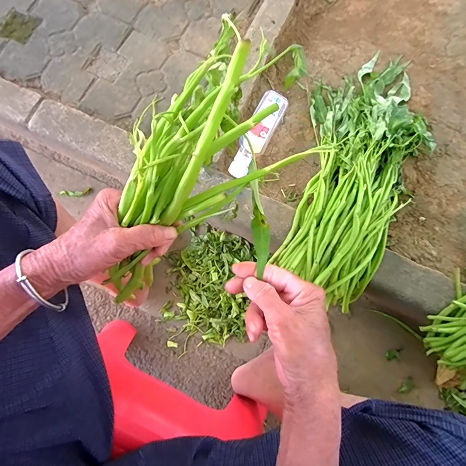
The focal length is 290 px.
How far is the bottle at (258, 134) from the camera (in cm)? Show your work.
Edges: (279, 93), (233, 177)
Physical size ≈ 21.3 cm
Apparent size = √((279 - 233)² + (177 - 93)²) = 96 px
Depth = focal length × physical size / apparent size = 290 × 21.3 / 96 = 64.3 cm
